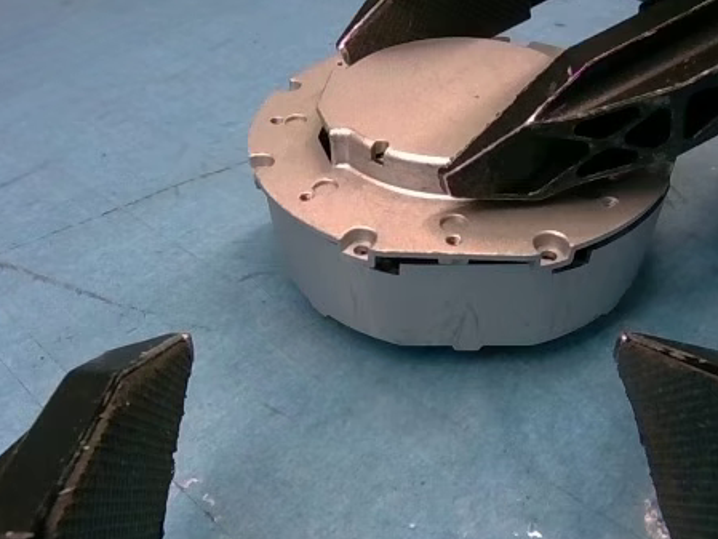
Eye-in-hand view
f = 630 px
[INFO] camera-to-spot at pixel (427, 464) distance (centimetres): 11.5
[INFO] camera-to-spot at pixel (336, 338) distance (centimetres): 14.1
[INFO] more distant: the spot at pixel (32, 471) or the spot at pixel (67, 72): spot at pixel (67, 72)
[INFO] the spot at pixel (93, 205) range from camera (centimetres): 19.0
[INFO] farthest of the spot at pixel (299, 373) and the spot at pixel (157, 208): spot at pixel (157, 208)
[INFO] point-to-point distance the spot at pixel (427, 464)–the spot at pixel (299, 373) (centimetres): 3.4
